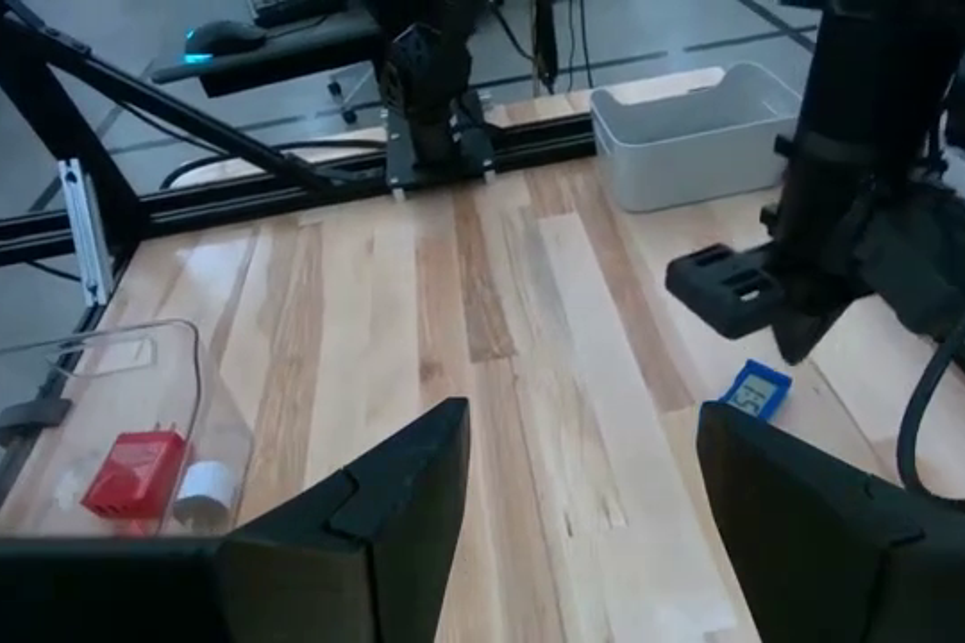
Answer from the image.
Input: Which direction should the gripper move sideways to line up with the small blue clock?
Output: Right.
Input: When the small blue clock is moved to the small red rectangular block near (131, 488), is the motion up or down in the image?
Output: Down.
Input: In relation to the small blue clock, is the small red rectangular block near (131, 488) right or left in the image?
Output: Left.
